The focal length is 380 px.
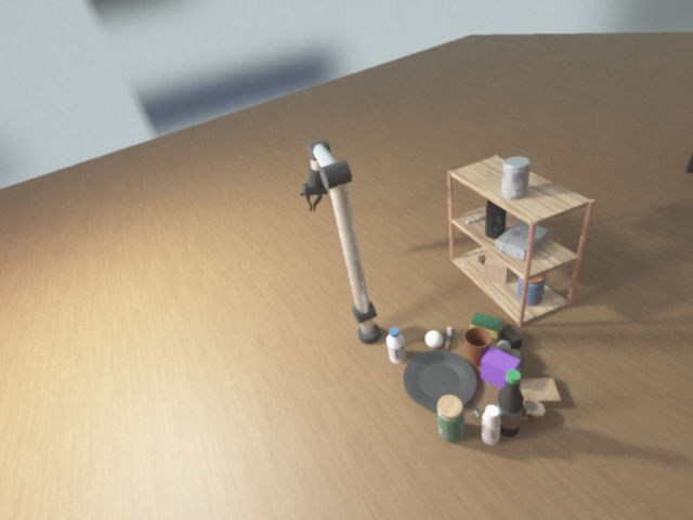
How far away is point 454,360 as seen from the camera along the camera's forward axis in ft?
3.957

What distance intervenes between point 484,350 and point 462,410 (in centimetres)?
23.6

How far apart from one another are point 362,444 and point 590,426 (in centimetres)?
60.5

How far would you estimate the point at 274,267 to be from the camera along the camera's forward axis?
1.837 m

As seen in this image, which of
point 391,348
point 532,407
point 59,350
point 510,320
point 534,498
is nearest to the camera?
point 534,498

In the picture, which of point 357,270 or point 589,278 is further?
point 589,278

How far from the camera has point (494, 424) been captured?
3.073 ft

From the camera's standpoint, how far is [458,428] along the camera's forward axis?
972 millimetres

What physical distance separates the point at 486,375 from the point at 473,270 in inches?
20.15

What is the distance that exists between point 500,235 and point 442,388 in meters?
0.565

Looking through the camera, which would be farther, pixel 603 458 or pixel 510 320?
pixel 510 320

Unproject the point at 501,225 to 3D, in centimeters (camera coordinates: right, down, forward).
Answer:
(53.5, -11.7, 129.6)

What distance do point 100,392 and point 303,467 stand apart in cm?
87.9

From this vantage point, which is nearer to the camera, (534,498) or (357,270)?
(534,498)

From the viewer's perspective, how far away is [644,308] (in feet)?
4.078

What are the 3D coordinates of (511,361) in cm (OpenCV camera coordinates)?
(47.3, 29.0, 107.8)

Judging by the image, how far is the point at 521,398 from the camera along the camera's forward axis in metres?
0.919

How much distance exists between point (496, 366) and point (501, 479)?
0.924 ft

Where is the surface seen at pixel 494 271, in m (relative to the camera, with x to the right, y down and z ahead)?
(0.557, 0.043, 1.417)

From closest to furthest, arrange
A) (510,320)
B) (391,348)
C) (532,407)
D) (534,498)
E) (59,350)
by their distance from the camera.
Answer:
1. (534,498)
2. (532,407)
3. (391,348)
4. (510,320)
5. (59,350)

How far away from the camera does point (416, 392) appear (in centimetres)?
114.2

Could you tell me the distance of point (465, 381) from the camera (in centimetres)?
114.2

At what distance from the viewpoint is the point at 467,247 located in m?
1.675
